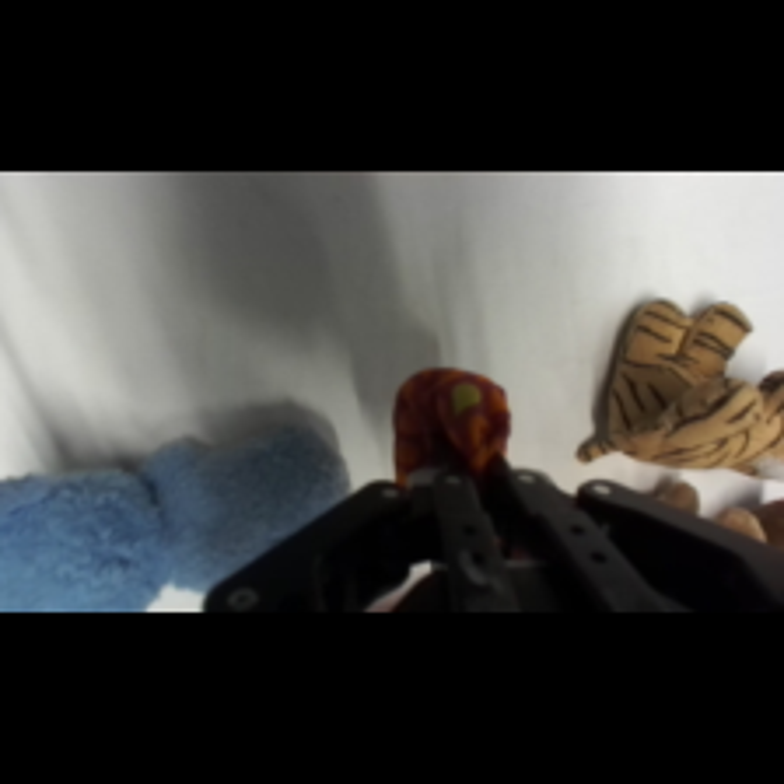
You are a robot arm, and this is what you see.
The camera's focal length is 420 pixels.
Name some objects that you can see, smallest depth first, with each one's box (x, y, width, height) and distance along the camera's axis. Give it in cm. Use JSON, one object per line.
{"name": "blue plush toy", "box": [0, 427, 350, 185], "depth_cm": 17.7}
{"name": "tiger striped plush toy", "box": [578, 301, 206, 179], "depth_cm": 21.2}

